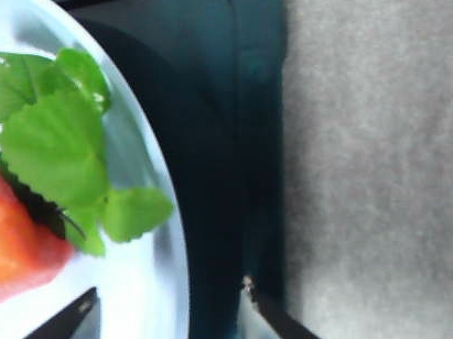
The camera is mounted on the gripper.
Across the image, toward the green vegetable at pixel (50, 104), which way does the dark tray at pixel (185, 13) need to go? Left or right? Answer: left
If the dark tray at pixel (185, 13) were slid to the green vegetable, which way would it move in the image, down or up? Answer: down
